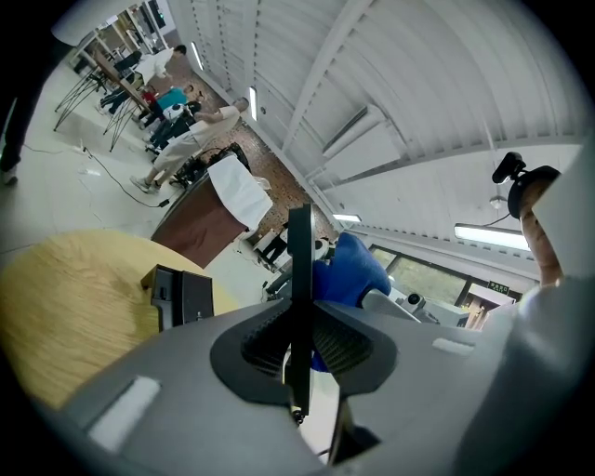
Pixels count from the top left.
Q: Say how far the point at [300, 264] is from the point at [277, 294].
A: about 268 centimetres
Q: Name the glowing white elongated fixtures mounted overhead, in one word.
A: Lights
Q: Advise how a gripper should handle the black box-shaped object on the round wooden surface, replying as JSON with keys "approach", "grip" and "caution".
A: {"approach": "come in slowly from above", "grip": "close gently on two opposite sides", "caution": "avoid squeezing hard or knocking it off the edge"}
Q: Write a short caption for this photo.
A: Gripper's fisheye view of a busy workshop
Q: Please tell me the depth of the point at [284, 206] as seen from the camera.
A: about 444 centimetres
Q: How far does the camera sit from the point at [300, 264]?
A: about 11 centimetres
